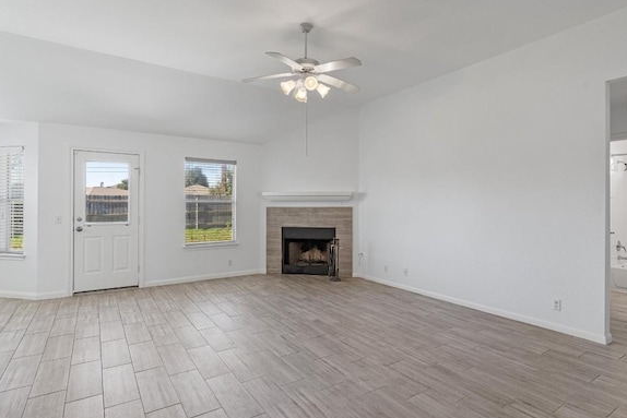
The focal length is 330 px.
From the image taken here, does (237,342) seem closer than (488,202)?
Yes

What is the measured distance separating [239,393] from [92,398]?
102cm

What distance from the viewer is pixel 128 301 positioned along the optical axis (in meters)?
4.79

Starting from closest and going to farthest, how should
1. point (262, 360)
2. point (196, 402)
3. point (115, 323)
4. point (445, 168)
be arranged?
1. point (196, 402)
2. point (262, 360)
3. point (115, 323)
4. point (445, 168)

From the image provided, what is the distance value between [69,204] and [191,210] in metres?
1.77

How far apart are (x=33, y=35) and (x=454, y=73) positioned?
16.0 feet

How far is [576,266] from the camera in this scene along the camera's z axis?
11.0 feet

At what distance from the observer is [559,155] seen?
11.4ft

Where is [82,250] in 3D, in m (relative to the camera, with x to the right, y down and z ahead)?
(-3.55, 0.64, 5.24)

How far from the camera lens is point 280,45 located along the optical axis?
3.68 m

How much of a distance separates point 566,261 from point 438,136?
2259 millimetres

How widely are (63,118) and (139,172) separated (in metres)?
1.22

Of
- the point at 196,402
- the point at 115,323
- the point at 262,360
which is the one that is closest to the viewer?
the point at 196,402

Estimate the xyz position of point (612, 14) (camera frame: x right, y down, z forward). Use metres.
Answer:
(2.83, -1.84, 3.09)

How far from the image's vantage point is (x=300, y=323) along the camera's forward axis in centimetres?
384

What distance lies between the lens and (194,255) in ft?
20.1

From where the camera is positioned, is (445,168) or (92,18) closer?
(92,18)

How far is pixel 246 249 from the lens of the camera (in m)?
6.66

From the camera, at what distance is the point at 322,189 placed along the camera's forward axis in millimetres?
6394

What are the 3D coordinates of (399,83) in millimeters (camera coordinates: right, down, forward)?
(1288, -1876, 4973)

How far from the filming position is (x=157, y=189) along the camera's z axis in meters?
5.77

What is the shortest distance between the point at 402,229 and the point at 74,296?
5122 millimetres
